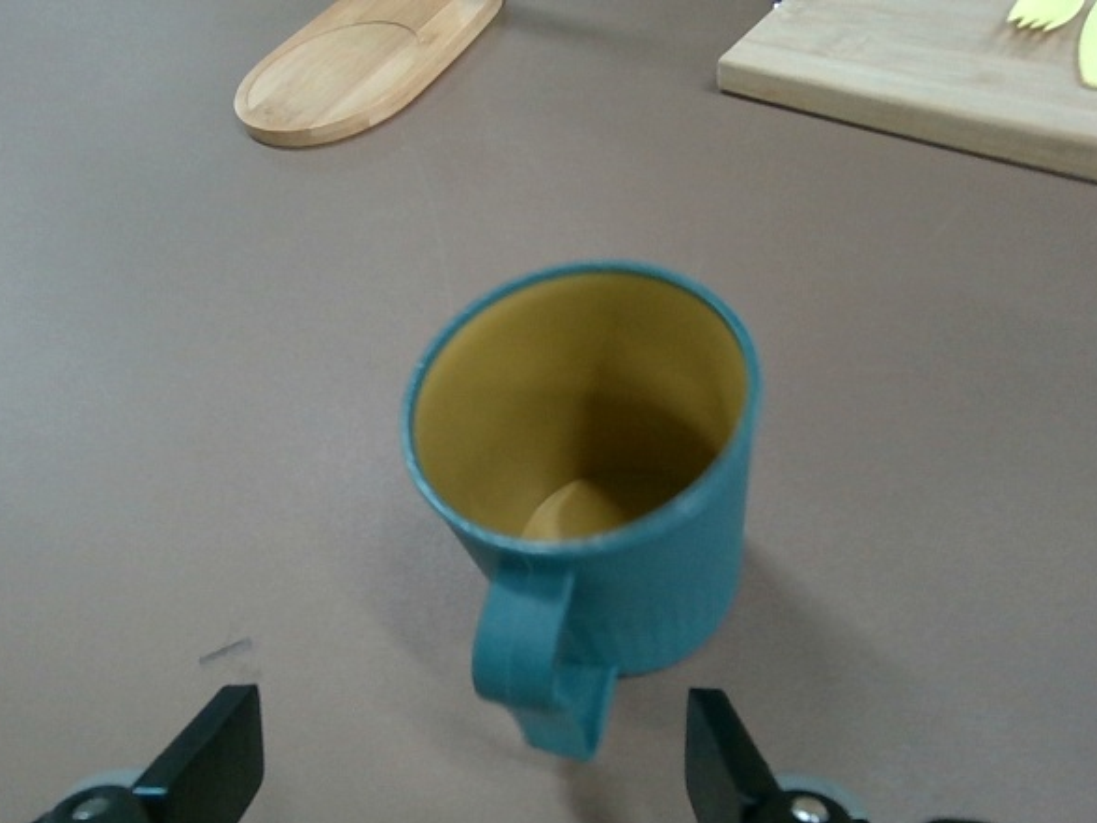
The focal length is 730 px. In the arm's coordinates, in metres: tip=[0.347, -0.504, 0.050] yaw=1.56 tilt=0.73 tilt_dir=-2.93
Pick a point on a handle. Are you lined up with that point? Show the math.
Handle: at (556, 698)
Where the gripper would land if lowered vertically: (527, 782)
Error right in the picture ≈ 0.022 m
Error up in the picture ≈ 0.002 m
Picture right, in the arm's axes = (cos(yaw), sin(yaw)) = (cos(1.56), sin(1.56)) = (0.011, 1.000)
Picture up, in the arm's axes = (-sin(yaw), cos(yaw)) = (-1.000, 0.011)
Move = error right × picture right + error up × picture up = 0.022 × (0.011, 1.000) + 0.002 × (-1.000, 0.011) = (-0.002, 0.022) m
Target = tip + move = (0.347, -0.504) + (-0.002, 0.022) = (0.345, -0.482) m
Length of the move = √((-0.002)² + 0.022²) = 0.022 m
Lined up (within 0.02 m)? 0.022 ≥ 0.02, so no
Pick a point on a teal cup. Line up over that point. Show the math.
Teal cup: at (577, 430)
Where the gripper would land if lowered vertically: (527, 782)
Error right in the picture ≈ 0.028 m
Error up in the picture ≈ 0.094 m
Picture right, in the arm's axes = (cos(yaw), sin(yaw)) = (cos(1.56), sin(1.56)) = (0.011, 1.000)
Picture up, in the arm's axes = (-sin(yaw), cos(yaw)) = (-1.000, 0.011)
Move = error right × picture right + error up × picture up = 0.028 × (0.011, 1.000) + 0.094 × (-1.000, 0.011) = (-0.094, 0.029) m
Target = tip + move = (0.347, -0.504) + (-0.094, 0.029) = (0.253, -0.475) m
Length of the move = √((-0.094)² + 0.029²) = 0.098 m
Lined up already (within 0.02 m)? 0.098 ≥ 0.02, so no
